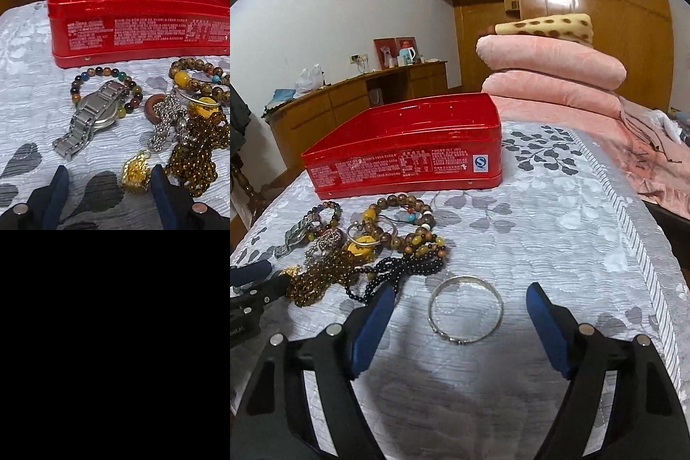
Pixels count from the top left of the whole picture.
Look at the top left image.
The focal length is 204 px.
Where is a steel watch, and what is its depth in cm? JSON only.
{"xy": [94, 117], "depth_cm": 13.8}
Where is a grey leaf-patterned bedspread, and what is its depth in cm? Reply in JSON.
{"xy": [4, 97], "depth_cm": 17.1}
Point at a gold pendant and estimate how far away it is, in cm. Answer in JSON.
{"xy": [136, 173], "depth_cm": 12.1}
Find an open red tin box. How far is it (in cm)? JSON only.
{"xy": [143, 24], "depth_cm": 18.1}
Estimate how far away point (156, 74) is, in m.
0.197
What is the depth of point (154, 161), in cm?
13.2
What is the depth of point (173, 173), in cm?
12.0
